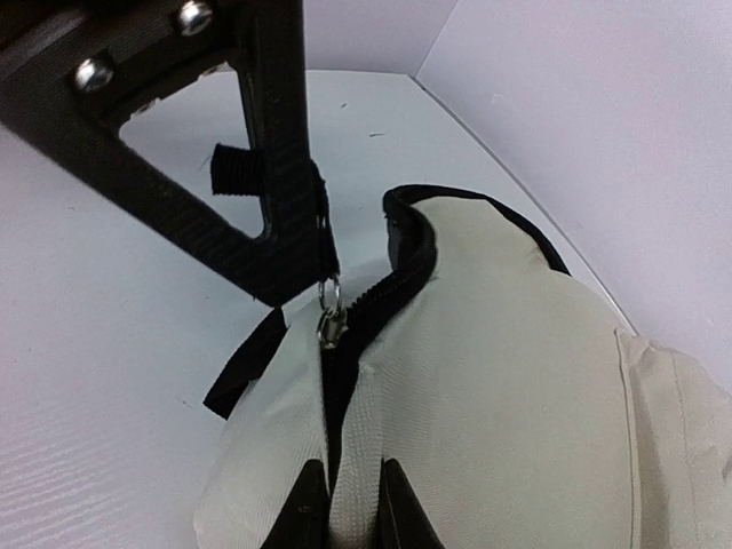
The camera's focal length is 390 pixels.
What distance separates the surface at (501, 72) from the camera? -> I'd say 20.8 in.
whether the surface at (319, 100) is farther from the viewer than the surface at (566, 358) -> Yes.
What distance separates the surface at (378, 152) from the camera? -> I'd estimate 16.8 in.
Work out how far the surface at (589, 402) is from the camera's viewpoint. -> The surface at (589, 402) sits about 10.6 in away.
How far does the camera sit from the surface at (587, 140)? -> Maybe 18.2 in.
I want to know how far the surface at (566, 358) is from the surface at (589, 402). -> It's about 1.6 in.
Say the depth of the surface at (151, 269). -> About 9.7 in.
